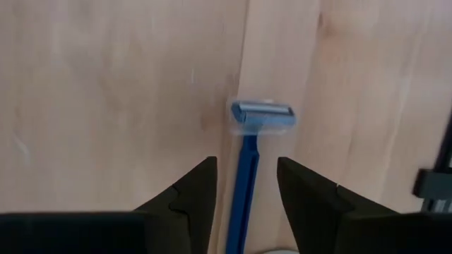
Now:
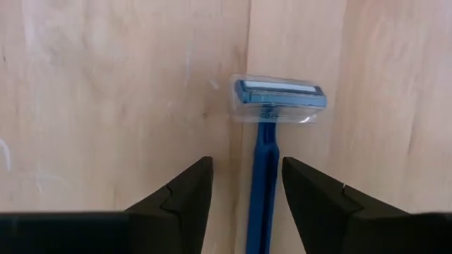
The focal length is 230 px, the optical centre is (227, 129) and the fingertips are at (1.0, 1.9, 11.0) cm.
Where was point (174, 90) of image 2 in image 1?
[178, 103]
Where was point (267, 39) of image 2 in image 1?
[255, 68]
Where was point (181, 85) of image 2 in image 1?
[184, 100]
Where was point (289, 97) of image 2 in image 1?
[271, 117]
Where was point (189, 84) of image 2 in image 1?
[191, 99]
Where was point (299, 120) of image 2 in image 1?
[275, 132]
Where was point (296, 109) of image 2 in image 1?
[275, 126]
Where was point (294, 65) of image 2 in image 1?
[273, 89]
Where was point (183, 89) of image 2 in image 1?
[186, 103]
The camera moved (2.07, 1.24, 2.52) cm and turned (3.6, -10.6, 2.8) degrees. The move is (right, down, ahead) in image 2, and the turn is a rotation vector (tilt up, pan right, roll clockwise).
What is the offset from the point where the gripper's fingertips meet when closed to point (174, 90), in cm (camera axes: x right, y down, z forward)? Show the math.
In image 1: (178, 103)
Lens distortion: small
With the camera's turn undone = (178, 103) rotated by (-3.6, 10.6, -2.8) degrees = (221, 119)
Shift in x = 221 - 174 = 47 px
Pixels from centre = 221 - 227 = -6 px
Depth = (focal length × move right - pixels from centre × move ahead) / shift = (230 × 2.07 - (-6) × 2.52) / 47 = (476.1 - (-15.12)) / 47 = 491.22 / 47 = 10.5 cm
Right of the camera = (x - centre x) × depth / focal length = (174 - 227) × 10.5 / 230 = -2.4 cm
Down from the camera = (y - centre y) × depth / focal length = (90 - 129) × 10.5 / 230 = -1.8 cm
Offset = (right, down, depth) - fingertips = (-2.4, -1.8, 10.5) - (1.0, 1.9, 11.0) = (-3.4, -3.7, -0.5) cm
Is that point where the fingertips would close? no
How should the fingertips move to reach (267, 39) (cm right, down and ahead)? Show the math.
In image 1: (255, 68)
Lens distortion: small
With the camera's turn undone = (255, 68) rotated by (-3.6, 10.6, -2.8) degrees = (296, 79)
Shift in y = 79 - 39 = 40 px
Pixels from centre = 79 - 129 = -50 px
Depth = (focal length × move down - pixels from centre × move ahead) / shift = (230 × 1.24 - (-50) × 2.52) / 40 = (285.2 - (-126)) / 40 = 411.2 / 40 = 10.3 cm
Right of the camera = (x - centre x) × depth / focal length = (267 - 227) × 10.3 / 230 = 1.8 cm
Down from the camera = (y - centre y) × depth / focal length = (39 - 129) × 10.3 / 230 = -4.0 cm
Offset = (right, down, depth) - fingertips = (1.8, -4.0, 10.3) - (1.0, 1.9, 11.0) = (0.8, -5.9, -0.7) cm
Is that point where the fingertips would close? no
